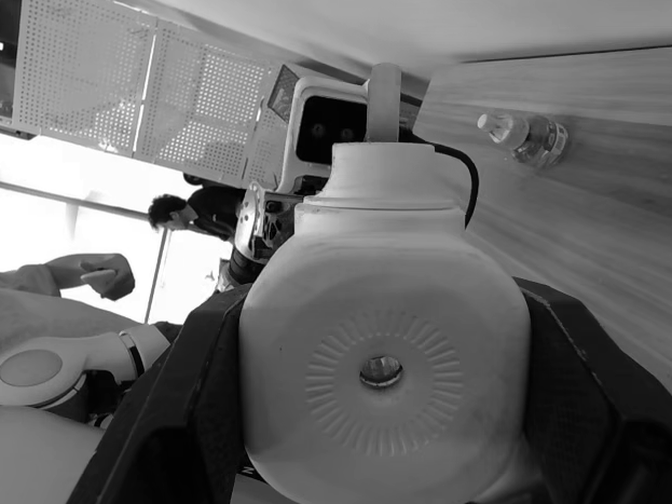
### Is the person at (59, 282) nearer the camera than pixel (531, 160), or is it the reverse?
pixel (531, 160)

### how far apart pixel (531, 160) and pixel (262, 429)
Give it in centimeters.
roughly 37.6 cm

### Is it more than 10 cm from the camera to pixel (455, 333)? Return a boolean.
false

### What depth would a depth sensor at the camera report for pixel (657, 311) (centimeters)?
roughly 26.0 cm

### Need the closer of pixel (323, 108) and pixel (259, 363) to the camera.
pixel (259, 363)

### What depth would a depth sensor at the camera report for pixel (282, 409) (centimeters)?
roughly 7.9 cm

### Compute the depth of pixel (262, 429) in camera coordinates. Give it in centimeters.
roughly 8.0 cm

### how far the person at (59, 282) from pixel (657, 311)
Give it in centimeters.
roughly 100.8 cm

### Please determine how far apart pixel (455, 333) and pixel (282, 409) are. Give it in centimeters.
roughly 3.5 cm

